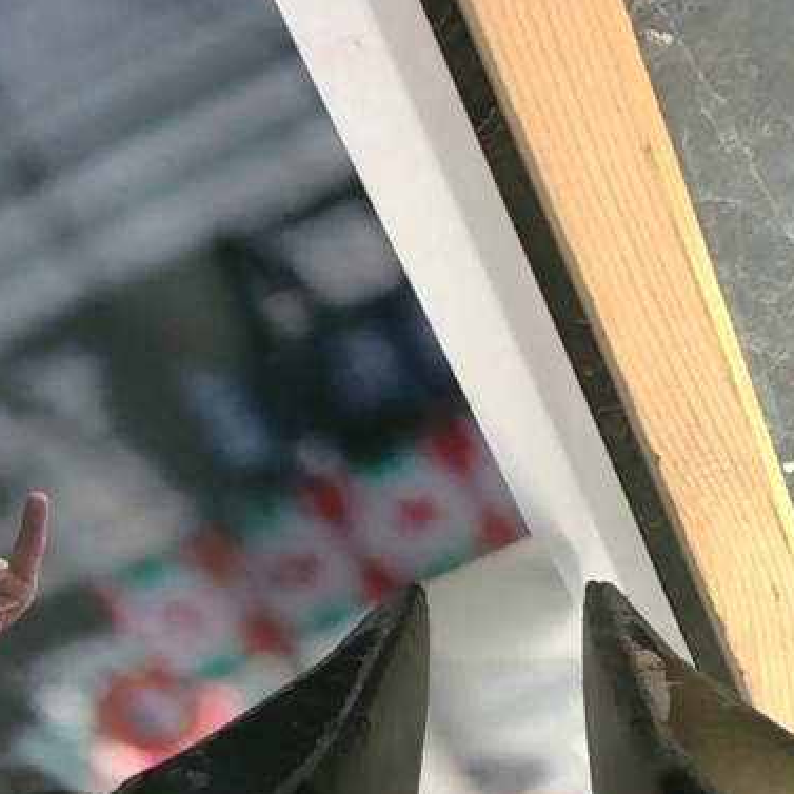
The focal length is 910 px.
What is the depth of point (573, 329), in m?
0.14
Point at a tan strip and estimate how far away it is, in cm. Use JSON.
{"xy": [563, 85], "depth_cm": 11.0}
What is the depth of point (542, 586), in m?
0.16
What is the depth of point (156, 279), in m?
0.13
